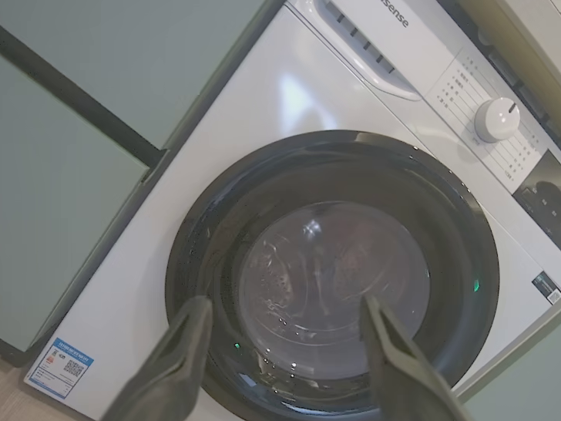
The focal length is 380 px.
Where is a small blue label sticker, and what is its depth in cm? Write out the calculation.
Position in the image: (63, 365)
Edge pixels: (43, 357), (77, 381)
Size in the image = √((77 − 43)² + (381 − 357)²) = 42 px
Actual size ≈ 6.8 cm
Distance from the camera = focal length × actual size ÷ size in the image = 380 × 6.8 ÷ 42 = 61.5 cm
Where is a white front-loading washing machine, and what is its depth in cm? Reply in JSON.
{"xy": [347, 187], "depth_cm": 52.8}
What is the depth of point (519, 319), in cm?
61.3
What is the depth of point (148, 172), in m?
0.519
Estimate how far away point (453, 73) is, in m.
0.480
